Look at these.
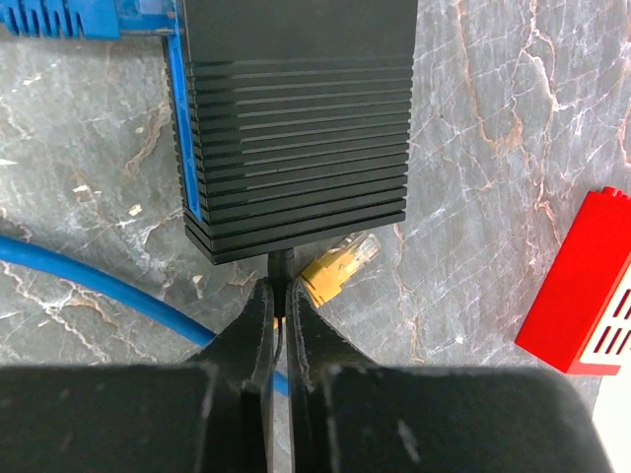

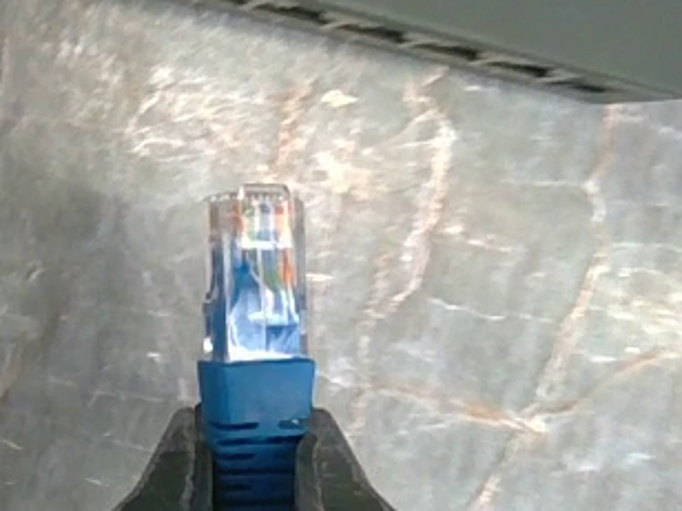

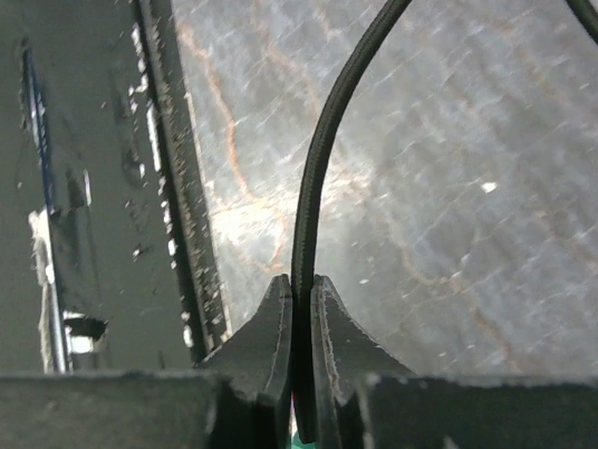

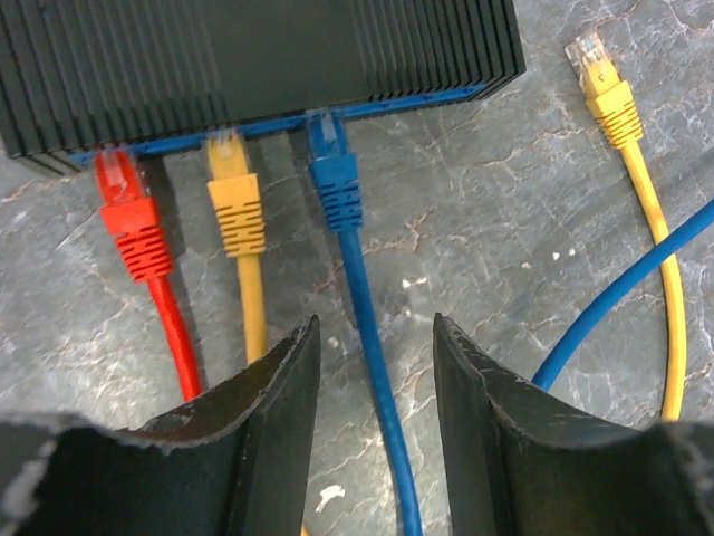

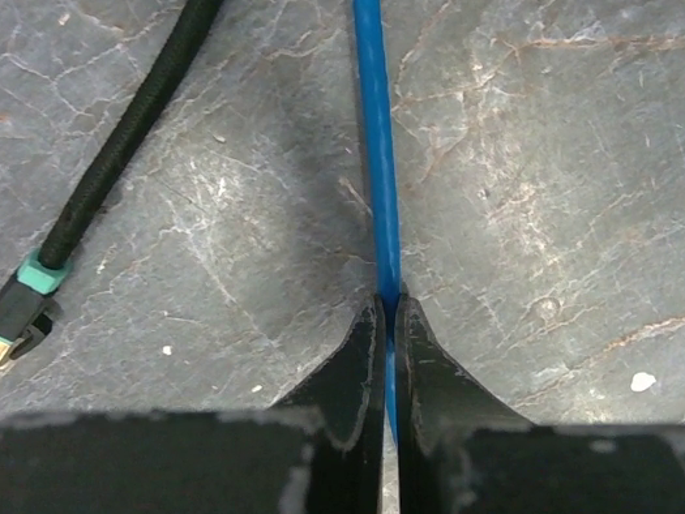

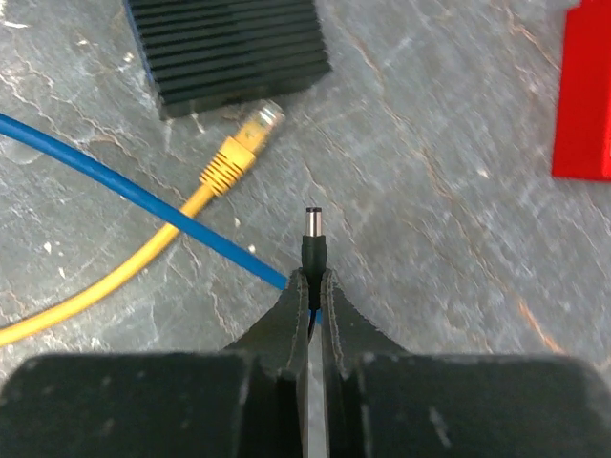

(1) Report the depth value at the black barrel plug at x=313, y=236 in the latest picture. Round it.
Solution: 13 cm.
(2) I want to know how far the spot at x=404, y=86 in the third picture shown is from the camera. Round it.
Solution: 22 cm.
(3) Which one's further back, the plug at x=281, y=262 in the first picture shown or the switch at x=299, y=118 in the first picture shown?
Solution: The plug.
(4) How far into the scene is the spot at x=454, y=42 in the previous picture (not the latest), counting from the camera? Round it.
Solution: 13 cm.
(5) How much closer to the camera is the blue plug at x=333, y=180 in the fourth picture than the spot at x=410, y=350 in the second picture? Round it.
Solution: 5 cm.
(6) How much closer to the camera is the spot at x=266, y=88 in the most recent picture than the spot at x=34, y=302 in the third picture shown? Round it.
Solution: 7 cm.
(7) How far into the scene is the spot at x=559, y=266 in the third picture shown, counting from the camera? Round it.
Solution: 19 cm.
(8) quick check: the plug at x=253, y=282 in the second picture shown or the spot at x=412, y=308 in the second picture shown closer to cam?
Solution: The plug at x=253, y=282 in the second picture shown.
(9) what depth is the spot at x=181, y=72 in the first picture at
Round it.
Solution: 10 cm.
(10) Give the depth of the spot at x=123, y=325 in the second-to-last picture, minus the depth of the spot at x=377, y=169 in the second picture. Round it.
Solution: -3 cm.
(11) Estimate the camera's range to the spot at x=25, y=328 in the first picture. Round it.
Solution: 12 cm.
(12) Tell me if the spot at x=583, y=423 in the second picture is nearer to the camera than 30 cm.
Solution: Yes.
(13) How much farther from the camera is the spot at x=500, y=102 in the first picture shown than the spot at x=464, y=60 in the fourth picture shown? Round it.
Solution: 4 cm.
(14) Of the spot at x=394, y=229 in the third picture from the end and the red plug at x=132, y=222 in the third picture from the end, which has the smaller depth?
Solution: The red plug at x=132, y=222 in the third picture from the end.
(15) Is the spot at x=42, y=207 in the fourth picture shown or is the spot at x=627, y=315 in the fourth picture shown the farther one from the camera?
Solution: The spot at x=627, y=315 in the fourth picture shown.
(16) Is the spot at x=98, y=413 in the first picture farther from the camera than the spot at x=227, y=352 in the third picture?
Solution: No.
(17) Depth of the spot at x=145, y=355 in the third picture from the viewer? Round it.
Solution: 22 cm.
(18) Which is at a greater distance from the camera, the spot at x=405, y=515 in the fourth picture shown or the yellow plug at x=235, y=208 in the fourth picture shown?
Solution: The spot at x=405, y=515 in the fourth picture shown.
